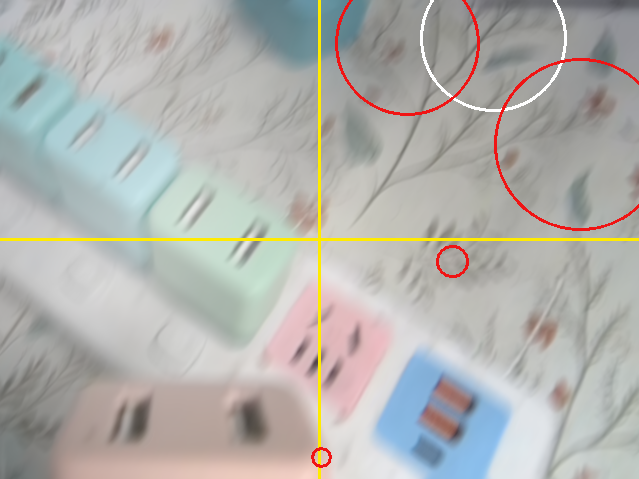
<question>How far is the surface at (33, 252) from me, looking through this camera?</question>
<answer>~16.3 cm</answer>
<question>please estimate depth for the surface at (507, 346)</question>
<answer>~22.4 cm</answer>
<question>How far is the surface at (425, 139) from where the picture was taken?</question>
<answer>~26.5 cm</answer>
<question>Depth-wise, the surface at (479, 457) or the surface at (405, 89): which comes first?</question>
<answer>the surface at (479, 457)</answer>
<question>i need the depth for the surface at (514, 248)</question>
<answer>~24.7 cm</answer>
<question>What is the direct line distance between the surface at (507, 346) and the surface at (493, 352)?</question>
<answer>~0.7 cm</answer>
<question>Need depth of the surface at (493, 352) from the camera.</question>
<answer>~22.2 cm</answer>
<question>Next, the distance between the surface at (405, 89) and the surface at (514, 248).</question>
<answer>~9.3 cm</answer>
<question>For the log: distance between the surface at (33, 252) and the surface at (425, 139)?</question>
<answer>~19.2 cm</answer>
